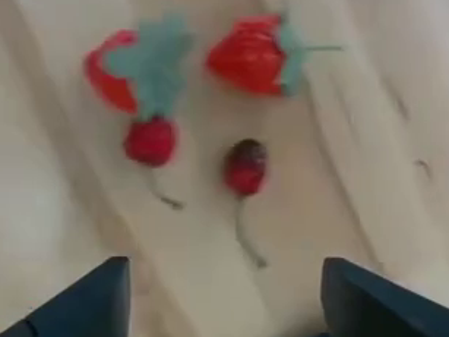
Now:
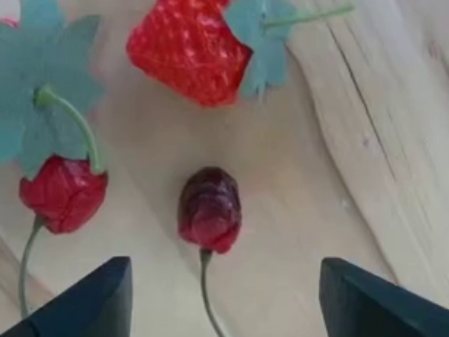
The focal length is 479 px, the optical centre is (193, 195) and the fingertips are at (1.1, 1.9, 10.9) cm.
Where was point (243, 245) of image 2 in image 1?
[265, 196]
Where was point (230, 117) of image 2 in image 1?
[264, 110]
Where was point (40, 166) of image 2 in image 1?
[146, 118]
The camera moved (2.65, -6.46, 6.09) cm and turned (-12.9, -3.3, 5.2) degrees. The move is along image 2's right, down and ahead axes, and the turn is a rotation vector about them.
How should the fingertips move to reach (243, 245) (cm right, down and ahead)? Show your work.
In image 1: (265, 196)
Lens distortion: small
Without the rotation = (265, 196) rotated by (12.9, 3.3, -5.2) degrees = (291, 78)
Parallax in y = 78 − 245 = -167 px
Pixels from centre = 78 − 195 = -117 px
Depth = (focal length × move down − pixels from centre × move ahead) ÷ parallax = (479 × (-6.46) − (-117) × 6.09) ÷ (-167) = (-3094.34 − (-712.53)) ÷ (-167) = -2381.81 ÷ (-167) = 14.3 cm
Right of the camera = (x − centre x) × depth ÷ focal length = (243 − 193) × 14.3 ÷ 479 = 1.5 cm
Down from the camera = (y − centre y) × depth ÷ focal length = (245 − 195) × 14.3 ÷ 479 = 1.5 cm
From the fingertips = (right, down, depth) − fingertips = (1.5, 1.5, 14.3) − (1.1, 1.9, 10.9) = (0.4, -0.4, 3.4) cm
Would closing now pinch that exact spot? no
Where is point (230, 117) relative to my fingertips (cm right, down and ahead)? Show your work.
In image 1: (264, 110)
Lens distortion: small
Without the rotation = (264, 110) rotated by (12.9, 3.3, -5.2) degrees = (285, -18)
Parallax in y = -18 − 117 = -135 px
Pixels from centre = -18 − 195 = -213 px
Depth = (focal length × move down − pixels from centre × move ahead) ÷ parallax = (479 × (-6.46) − (-213) × 6.09) ÷ (-135) = (-3094.34 − (-1297.17)) ÷ (-135) = -1797.17 ÷ (-135) = 13.3 cm
Right of the camera = (x − centre x) × depth ÷ focal length = (230 − 193) × 13.3 ÷ 479 = 1.0 cm
Down from the camera = (y − centre y) × depth ÷ focal length = (117 − 195) × 13.3 ÷ 479 = -2.2 cm
From the fingertips = (right, down, depth) − fingertips = (1.0, -2.2, 13.3) − (1.1, 1.9, 10.9) = (-0.1, -4.1, 2.4) cm
Would closing now pinch that exact spot? no
